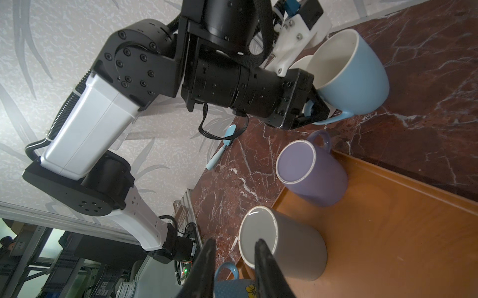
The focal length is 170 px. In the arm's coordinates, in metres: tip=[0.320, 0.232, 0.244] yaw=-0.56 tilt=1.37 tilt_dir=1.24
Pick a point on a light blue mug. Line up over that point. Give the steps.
Light blue mug: pixel (346, 67)
Spot straight below the gripper: (377, 290)
Offset right in the picture: about 0.113 m (as if seen from straight overhead; perspective puts the point's pixel left of the landing spot)
Offset up in the picture: about 0.178 m
Picture right, in the arm's axes = (cos(yaw), sin(yaw)) = (cos(-0.56), sin(-0.56)) = (0.847, -0.531)
Picture up, in the arm's axes = (-sin(yaw), cos(yaw)) = (0.531, 0.847)
Move = offset right * picture right + offset up * picture up = 0.113 * (0.847, -0.531) + 0.178 * (0.531, 0.847) = (0.190, 0.091) m
Goal = tip + move = (0.320, 0.232) + (0.190, 0.091) = (0.510, 0.323) m
Distance to move = sqrt(0.190^2 + 0.091^2) = 0.211 m
Lined up already (within 0.02 m)? 0.211 >= 0.02, so no
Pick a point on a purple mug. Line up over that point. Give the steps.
Purple mug: pixel (311, 173)
Spot straight below the gripper: (377, 290)
Offset right in the picture: about 0.009 m (as if seen from straight overhead; perspective puts the point's pixel left of the landing spot)
Offset up in the picture: about 0.116 m
Picture right, in the arm's axes = (cos(yaw), sin(yaw)) = (cos(-0.56), sin(-0.56)) = (0.847, -0.531)
Picture up, in the arm's axes = (-sin(yaw), cos(yaw)) = (0.531, 0.847)
Move = offset right * picture right + offset up * picture up = 0.009 * (0.847, -0.531) + 0.116 * (0.531, 0.847) = (0.069, 0.093) m
Goal = tip + move = (0.320, 0.232) + (0.069, 0.093) = (0.389, 0.325) m
Distance to move = sqrt(0.069^2 + 0.093^2) = 0.116 m
Lined up already (within 0.02 m)? 0.116 >= 0.02, so no
